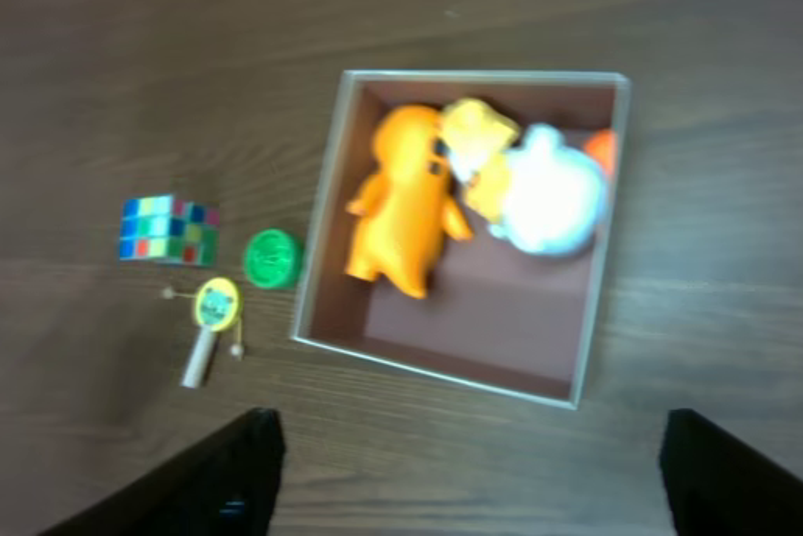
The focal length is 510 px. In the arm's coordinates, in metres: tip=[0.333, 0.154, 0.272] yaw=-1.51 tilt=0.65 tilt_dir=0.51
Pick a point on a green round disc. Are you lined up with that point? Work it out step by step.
Green round disc: at (273, 256)
Where the gripper would land if it went straight down: (574, 366)
Gap right in the image ≈ -0.264 m
Gap up in the image ≈ 0.081 m
Image right, in the arm's axes = (cos(yaw), sin(yaw)) = (cos(-1.51), sin(-1.51)) = (0.061, -0.998)
Image up, in the arm's axes = (-sin(yaw), cos(yaw)) = (0.998, 0.061)
Move = gap right × image right + gap up × image up = -0.264 × (0.061, -0.998) + 0.081 × (0.998, 0.061) = (0.065, 0.268) m
New position = tip + move = (0.333, 0.154) + (0.065, 0.268) = (0.398, 0.422) m
Distance to move = √(0.065² + 0.268²) = 0.276 m
Lined up (within 0.02 m)? 0.276 ≥ 0.02, so no
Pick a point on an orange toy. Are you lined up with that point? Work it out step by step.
Orange toy: at (403, 206)
Where the gripper would land if it went straight down: (574, 366)
Gap right in the image ≈ -0.120 m
Gap up in the image ≈ 0.105 m
Image right, in the arm's axes = (cos(yaw), sin(yaw)) = (cos(-1.51), sin(-1.51)) = (0.061, -0.998)
Image up, in the arm's axes = (-sin(yaw), cos(yaw)) = (0.998, 0.061)
Move = gap right × image right + gap up × image up = -0.120 × (0.061, -0.998) + 0.105 × (0.998, 0.061) = (0.097, 0.126) m
New position = tip + move = (0.333, 0.154) + (0.097, 0.126) = (0.430, 0.280) m
Distance to move = √(0.097² + 0.126²) = 0.159 m
Lined up (within 0.02 m)? 0.159 ≥ 0.02, so no
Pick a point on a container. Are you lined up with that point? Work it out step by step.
Container: at (494, 335)
Where the gripper would land if it went straight down: (574, 366)
Gap right in the image ≈ -0.069 m
Gap up in the image ≈ 0.014 m
Image right, in the arm's axes = (cos(yaw), sin(yaw)) = (cos(-1.51), sin(-1.51)) = (0.061, -0.998)
Image up, in the arm's axes = (-sin(yaw), cos(yaw)) = (0.998, 0.061)
Move = gap right × image right + gap up × image up = -0.069 × (0.061, -0.998) + 0.014 × (0.998, 0.061) = (0.010, 0.070) m
New position = tip + move = (0.333, 0.154) + (0.010, 0.070) = (0.343, 0.224) m
Distance to move = √(0.010² + 0.070²) = 0.071 m
Lined up (within 0.02 m)? 0.071 ≥ 0.02, so no
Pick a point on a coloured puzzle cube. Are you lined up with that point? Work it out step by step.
Coloured puzzle cube: at (168, 225)
Where the gripper would land if it went straight down: (574, 366)
Gap right in the image ≈ -0.351 m
Gap up in the image ≈ 0.109 m
Image right, in the arm's axes = (cos(yaw), sin(yaw)) = (cos(-1.51), sin(-1.51)) = (0.061, -0.998)
Image up, in the arm's axes = (-sin(yaw), cos(yaw)) = (0.998, 0.061)
Move = gap right × image right + gap up × image up = -0.351 × (0.061, -0.998) + 0.109 × (0.998, 0.061) = (0.087, 0.357) m
New position = tip + move = (0.333, 0.154) + (0.087, 0.357) = (0.420, 0.511) m
Distance to move = √(0.087² + 0.357²) = 0.367 m
Lined up (within 0.02 m)? 0.367 ≥ 0.02, so no
